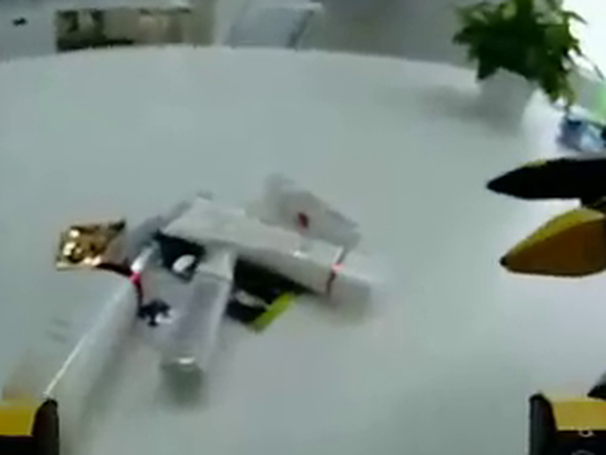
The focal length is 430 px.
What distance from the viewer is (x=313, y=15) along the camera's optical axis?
143.7 cm

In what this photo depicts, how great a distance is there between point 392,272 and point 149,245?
0.22 meters

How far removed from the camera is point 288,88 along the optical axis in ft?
2.81

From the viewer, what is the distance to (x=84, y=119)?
1.910 ft

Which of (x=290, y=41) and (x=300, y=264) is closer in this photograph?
(x=300, y=264)

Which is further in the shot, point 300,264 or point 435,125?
point 435,125

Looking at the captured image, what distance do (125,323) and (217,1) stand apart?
8.809 feet

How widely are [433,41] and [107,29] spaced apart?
11.055ft

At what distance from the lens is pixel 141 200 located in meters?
0.42

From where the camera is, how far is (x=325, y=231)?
40.2 cm

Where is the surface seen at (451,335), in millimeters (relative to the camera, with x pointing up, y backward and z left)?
(-89, -337, -124)

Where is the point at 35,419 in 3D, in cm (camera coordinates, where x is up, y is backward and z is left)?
(-4.5, -7.9, 6.1)

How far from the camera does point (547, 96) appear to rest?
0.93m

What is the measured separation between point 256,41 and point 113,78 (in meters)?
0.65

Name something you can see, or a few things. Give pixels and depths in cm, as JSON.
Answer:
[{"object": "white bench", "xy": [280, 125], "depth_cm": 66.7}, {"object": "long white tube", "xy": [101, 347], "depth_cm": 23.7}, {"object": "gold packet", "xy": [86, 245], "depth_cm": 35.0}, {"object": "potted plant", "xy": [521, 39], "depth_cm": 88.9}]

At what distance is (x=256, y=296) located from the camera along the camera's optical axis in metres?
0.34

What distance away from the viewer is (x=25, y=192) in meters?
0.40

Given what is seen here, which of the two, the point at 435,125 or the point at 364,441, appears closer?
the point at 364,441
